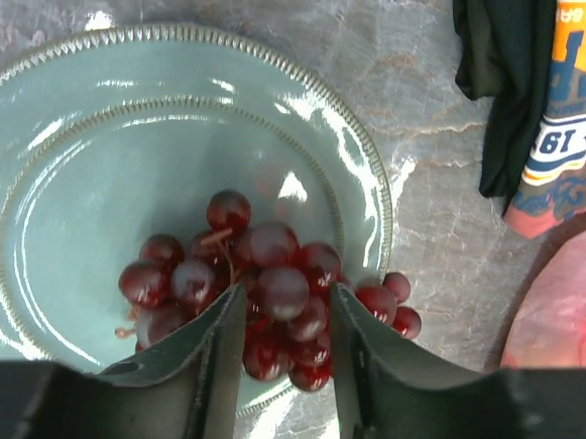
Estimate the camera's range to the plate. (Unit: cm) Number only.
16

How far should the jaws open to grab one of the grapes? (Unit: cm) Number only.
2

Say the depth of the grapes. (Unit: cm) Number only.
15

